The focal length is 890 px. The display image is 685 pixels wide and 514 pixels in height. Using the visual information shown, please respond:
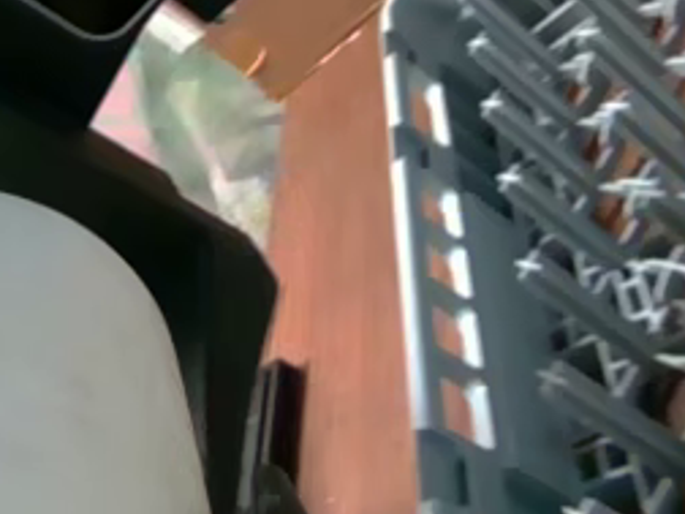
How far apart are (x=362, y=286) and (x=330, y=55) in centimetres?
30.5

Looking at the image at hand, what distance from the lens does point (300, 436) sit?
576 millimetres

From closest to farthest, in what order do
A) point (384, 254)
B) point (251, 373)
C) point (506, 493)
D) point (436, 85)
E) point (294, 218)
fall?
point (251, 373)
point (506, 493)
point (436, 85)
point (384, 254)
point (294, 218)

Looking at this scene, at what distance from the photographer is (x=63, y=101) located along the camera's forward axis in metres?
0.161

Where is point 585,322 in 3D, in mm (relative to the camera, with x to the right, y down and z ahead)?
(97, 26, 378)

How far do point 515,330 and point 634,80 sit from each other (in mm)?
125

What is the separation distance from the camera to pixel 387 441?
0.512m

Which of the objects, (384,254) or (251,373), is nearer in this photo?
(251,373)

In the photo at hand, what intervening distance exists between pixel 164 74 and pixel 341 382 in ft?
1.463

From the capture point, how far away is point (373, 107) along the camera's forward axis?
724 millimetres

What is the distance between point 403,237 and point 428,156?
3.04 inches

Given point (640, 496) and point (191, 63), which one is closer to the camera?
point (640, 496)

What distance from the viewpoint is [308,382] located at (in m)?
0.597

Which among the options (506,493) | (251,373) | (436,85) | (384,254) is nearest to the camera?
(251,373)

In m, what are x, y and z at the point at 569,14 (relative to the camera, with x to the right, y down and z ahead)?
(0.134, -0.146, 0.549)

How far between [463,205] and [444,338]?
7.8cm

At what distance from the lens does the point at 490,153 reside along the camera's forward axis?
1.686 feet

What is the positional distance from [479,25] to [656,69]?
0.396ft

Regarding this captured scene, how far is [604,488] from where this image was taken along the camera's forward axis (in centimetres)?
37.9

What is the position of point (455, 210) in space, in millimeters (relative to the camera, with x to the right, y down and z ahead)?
(55, -24, 457)

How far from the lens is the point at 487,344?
40.5 cm

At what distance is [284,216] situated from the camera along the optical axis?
74.2 centimetres

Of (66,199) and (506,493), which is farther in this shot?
(506,493)
